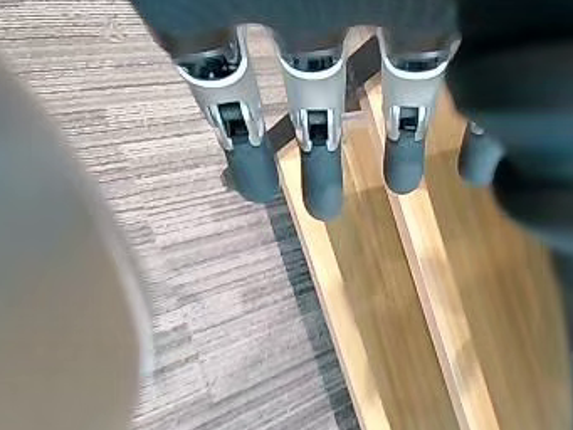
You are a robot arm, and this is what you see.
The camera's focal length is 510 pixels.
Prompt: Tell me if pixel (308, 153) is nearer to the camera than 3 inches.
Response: Nope

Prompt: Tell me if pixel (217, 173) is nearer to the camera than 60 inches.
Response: Yep

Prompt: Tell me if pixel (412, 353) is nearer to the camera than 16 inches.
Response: Nope

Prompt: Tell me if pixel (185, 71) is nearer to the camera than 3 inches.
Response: Nope

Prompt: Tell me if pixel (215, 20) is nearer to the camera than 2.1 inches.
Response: Nope

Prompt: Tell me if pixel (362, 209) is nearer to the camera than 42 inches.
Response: Yep

